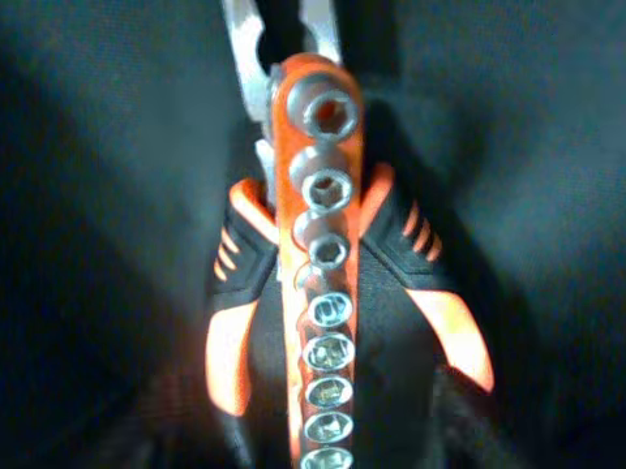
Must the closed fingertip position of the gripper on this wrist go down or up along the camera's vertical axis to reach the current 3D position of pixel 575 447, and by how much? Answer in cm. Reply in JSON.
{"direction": "down", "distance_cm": 2.9}

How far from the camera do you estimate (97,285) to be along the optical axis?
0.424 feet

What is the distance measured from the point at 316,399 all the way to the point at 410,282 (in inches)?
1.53

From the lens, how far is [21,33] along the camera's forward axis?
0.103 m

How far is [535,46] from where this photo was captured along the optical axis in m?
0.093

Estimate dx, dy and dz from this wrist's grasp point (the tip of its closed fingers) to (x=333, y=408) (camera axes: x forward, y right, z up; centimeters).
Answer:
(1.4, 0.7, -1.0)

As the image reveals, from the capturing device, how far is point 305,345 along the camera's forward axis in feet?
0.331

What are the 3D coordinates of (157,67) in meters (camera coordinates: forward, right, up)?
(0.103, -0.039, 0.041)

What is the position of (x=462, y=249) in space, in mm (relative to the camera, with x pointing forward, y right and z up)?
(113, 40, -4)

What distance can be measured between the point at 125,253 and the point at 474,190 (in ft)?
0.324

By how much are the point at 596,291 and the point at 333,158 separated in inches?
3.34

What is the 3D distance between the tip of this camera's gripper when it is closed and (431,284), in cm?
3.7

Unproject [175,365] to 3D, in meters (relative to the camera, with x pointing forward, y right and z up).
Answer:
(0.138, -0.045, -0.043)

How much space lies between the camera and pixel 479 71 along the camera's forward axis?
0.317 feet

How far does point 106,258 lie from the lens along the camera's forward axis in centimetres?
12.5

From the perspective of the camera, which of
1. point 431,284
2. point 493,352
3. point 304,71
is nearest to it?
point 304,71

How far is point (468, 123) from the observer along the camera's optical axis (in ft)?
0.332

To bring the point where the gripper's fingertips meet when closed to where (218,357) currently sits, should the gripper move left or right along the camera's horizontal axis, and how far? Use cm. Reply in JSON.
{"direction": "left", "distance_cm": 2.2}

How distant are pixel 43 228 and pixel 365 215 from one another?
97 millimetres

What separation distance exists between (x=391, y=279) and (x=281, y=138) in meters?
0.056

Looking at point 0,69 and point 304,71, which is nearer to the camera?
point 304,71

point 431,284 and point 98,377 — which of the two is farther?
point 98,377

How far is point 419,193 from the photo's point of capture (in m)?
0.108

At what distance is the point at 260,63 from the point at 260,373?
3.63 inches

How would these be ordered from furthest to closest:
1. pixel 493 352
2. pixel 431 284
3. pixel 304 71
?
1. pixel 493 352
2. pixel 431 284
3. pixel 304 71

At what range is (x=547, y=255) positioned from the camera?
0.112m

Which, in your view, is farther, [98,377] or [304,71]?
[98,377]
